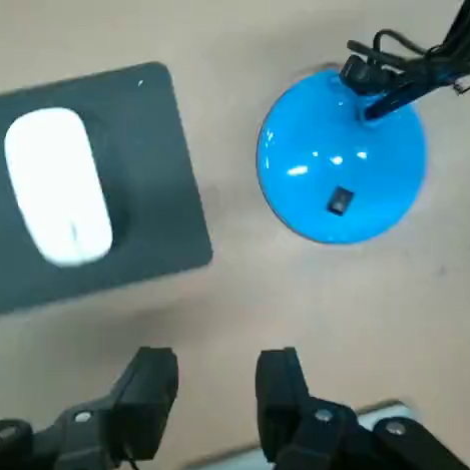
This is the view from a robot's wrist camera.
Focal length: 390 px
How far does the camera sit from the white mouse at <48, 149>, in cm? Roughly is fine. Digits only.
27
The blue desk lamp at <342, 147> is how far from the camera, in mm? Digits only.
309
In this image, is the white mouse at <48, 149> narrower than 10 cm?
yes
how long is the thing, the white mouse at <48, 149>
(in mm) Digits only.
114
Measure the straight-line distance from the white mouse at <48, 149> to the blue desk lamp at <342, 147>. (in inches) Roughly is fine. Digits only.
9
